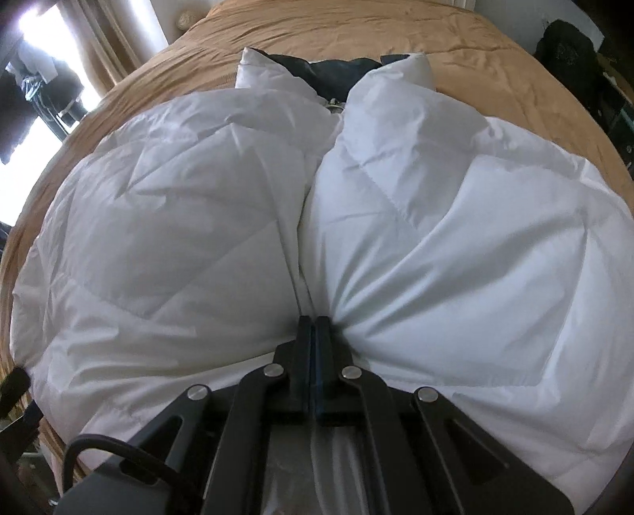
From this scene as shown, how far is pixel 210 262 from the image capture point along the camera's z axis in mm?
115

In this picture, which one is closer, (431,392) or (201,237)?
(431,392)

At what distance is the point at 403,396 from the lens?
6.6 cm

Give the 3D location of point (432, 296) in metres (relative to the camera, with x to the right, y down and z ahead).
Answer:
(0.050, 0.017, 0.096)

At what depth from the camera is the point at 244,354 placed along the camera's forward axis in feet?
0.360

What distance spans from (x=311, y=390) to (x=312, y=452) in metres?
0.032

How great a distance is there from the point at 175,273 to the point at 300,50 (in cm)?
57.8

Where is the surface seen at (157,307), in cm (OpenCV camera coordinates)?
(-8.0, 2.5, 10.1)

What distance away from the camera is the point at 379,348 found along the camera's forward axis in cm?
10.5

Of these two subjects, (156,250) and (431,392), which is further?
(156,250)

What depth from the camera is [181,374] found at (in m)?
0.096

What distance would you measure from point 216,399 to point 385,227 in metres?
0.098

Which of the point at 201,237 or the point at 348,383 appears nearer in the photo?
the point at 348,383

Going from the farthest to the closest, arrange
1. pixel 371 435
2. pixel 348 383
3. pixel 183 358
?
pixel 183 358
pixel 348 383
pixel 371 435

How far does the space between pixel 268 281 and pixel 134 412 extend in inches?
3.90

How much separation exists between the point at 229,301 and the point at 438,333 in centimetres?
9.8

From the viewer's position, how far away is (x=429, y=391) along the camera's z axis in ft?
0.206

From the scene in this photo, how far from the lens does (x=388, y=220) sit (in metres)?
0.110

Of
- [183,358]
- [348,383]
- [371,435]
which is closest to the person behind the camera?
[371,435]

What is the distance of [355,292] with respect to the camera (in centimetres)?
11.1

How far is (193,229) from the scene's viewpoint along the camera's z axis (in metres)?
0.113

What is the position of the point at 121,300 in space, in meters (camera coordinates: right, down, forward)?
(-0.105, 0.023, 0.098)

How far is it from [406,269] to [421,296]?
1.4cm
